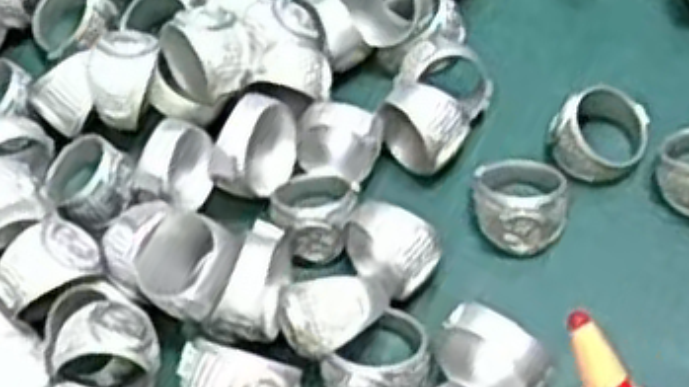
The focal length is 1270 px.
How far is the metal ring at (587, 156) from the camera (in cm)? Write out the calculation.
Endpoints: (548, 135), (650, 135)
Physical size ≈ 2.8 cm
Size in pixels = 650 - 548 = 102 px
Depth = focal length * physical size / size in pixels = 1270 * 2.8 / 102 = 34.9 cm
